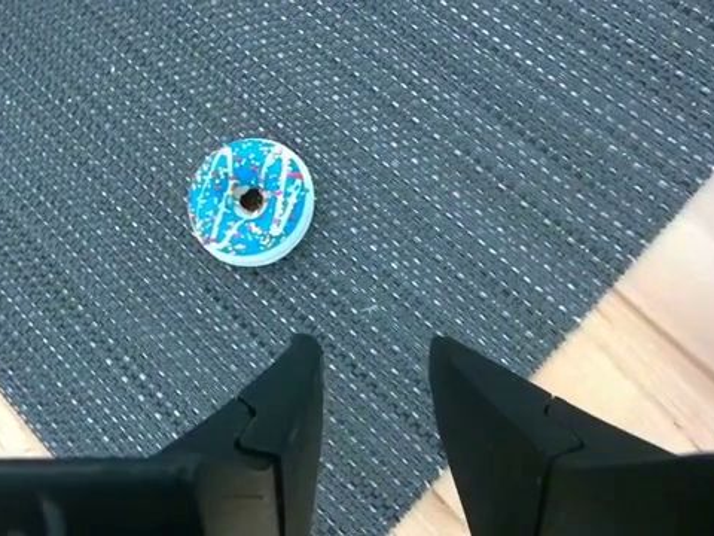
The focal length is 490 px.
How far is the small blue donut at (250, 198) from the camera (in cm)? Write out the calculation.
Actual span ~ 4.7 cm
Opposite edges: (252, 139), (252, 265)
Span in pixels = 265 - 139 = 126 px
Distance = focal length * actual span / span in pixels = 490 * 4.7 / 126 = 18.3 cm
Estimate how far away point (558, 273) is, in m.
0.17
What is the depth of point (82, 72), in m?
0.22
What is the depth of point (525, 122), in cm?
17.9
